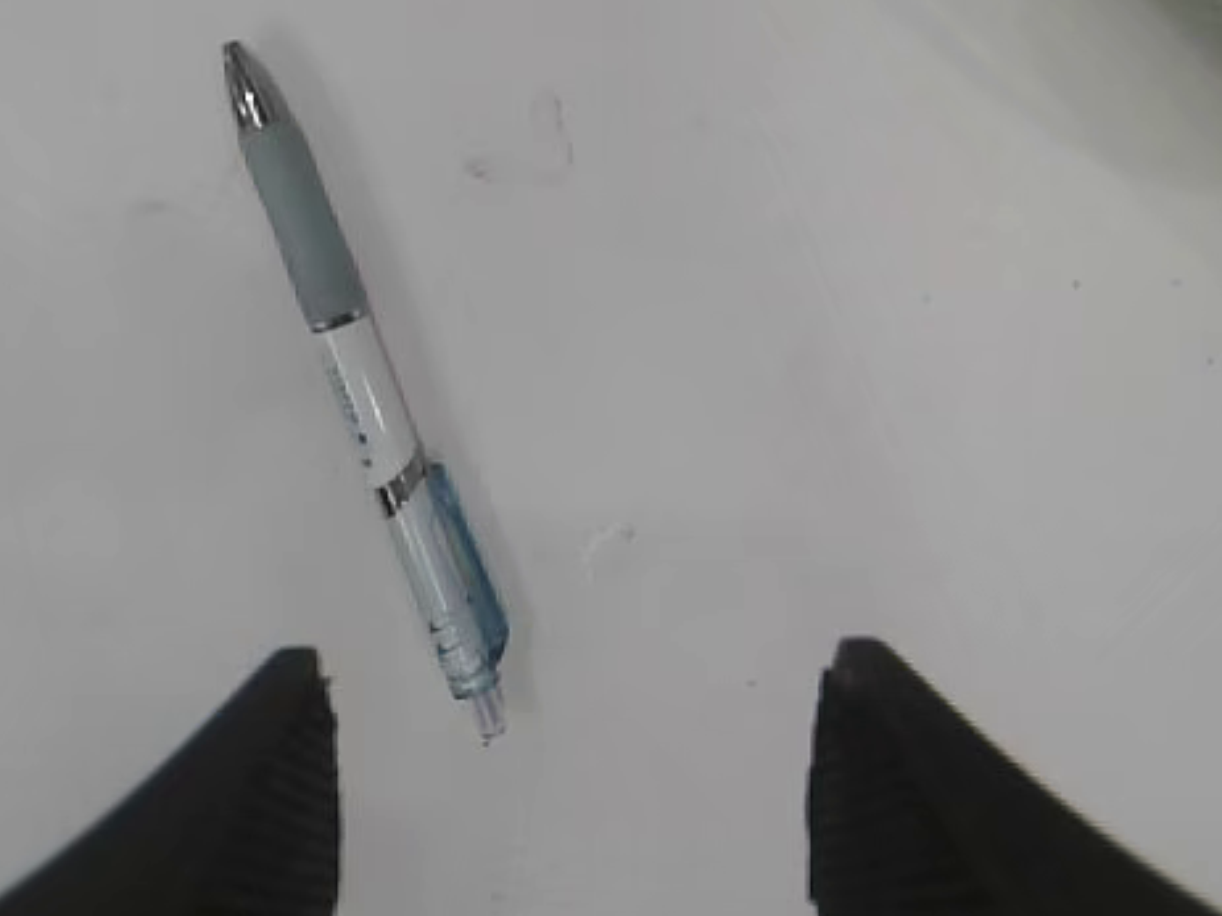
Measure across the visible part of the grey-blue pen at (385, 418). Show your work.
True size ~ 14.9 cm
Edge pixels: (240, 42), (503, 722)
Apparent size = sqrt((503 - 240)**2 + (722 - 42)**2) = 729 px
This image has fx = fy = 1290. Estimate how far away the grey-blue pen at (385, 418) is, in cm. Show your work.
Distance from the camera = focal length * true size / apparent size = 1290 * 14.9 / 729 = 26.4 cm
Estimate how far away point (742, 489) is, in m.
0.275
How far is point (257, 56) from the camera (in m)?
0.250
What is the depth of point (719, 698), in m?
0.285
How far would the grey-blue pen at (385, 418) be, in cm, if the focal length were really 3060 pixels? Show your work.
Distance from the camera = focal length * true size / apparent size = 3060 * 14.9 / 729 = 62.5 cm
